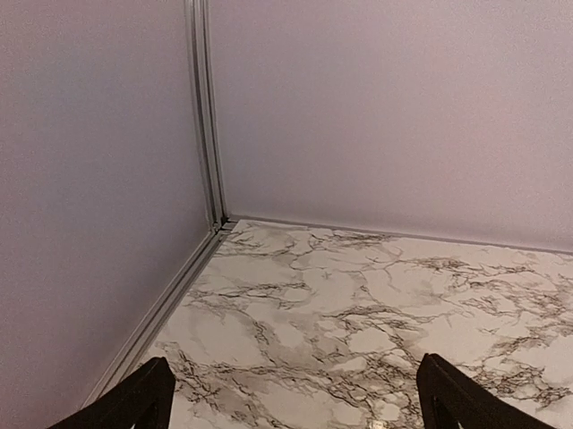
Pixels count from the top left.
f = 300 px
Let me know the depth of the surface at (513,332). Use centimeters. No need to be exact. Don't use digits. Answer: thirty-three centimetres
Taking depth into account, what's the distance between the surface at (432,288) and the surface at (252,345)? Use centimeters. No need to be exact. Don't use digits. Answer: twenty-eight centimetres
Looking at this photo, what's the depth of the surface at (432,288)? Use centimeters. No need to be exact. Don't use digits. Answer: forty-two centimetres
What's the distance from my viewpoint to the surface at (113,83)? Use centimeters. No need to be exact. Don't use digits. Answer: thirty centimetres
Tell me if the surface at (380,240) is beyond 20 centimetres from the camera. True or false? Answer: true
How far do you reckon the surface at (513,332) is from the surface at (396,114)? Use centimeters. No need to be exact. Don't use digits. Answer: thirty-eight centimetres
